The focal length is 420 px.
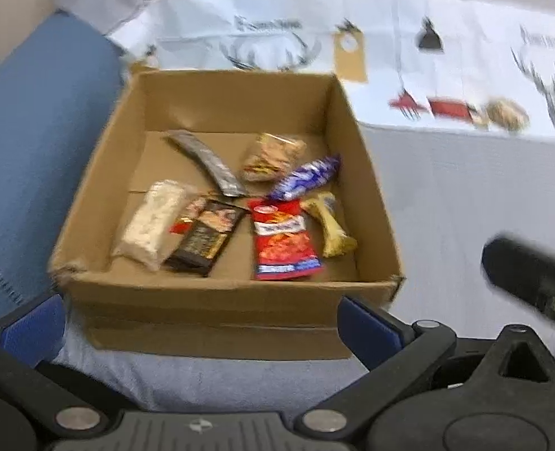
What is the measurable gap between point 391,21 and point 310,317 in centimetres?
62.3

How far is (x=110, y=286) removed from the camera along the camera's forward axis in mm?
296

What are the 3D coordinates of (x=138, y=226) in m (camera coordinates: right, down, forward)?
(-0.143, 0.002, 0.418)

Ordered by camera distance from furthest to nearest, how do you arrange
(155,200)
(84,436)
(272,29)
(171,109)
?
1. (272,29)
2. (171,109)
3. (155,200)
4. (84,436)

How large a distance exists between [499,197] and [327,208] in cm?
29.8

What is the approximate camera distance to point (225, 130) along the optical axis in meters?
0.590

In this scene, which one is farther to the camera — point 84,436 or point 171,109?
point 171,109

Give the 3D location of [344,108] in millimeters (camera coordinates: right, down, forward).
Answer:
(85, -141, 499)

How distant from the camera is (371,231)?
0.393m

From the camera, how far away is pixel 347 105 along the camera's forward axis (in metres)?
0.487

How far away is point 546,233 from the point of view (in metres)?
0.514

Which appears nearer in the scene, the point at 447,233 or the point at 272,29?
the point at 447,233

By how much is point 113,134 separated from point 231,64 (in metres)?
0.372

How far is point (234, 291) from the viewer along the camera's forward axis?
0.303 m

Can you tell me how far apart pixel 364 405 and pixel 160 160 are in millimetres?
516

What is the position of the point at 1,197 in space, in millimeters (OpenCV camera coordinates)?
(-254, -23, 329)

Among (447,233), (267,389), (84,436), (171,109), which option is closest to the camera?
(84,436)

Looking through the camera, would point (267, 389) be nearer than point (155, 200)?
Yes

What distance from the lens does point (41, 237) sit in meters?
0.362

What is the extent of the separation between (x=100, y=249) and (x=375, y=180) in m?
0.277

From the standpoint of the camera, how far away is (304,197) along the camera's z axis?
1.666ft

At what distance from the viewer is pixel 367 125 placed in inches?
26.33

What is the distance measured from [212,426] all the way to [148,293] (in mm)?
260
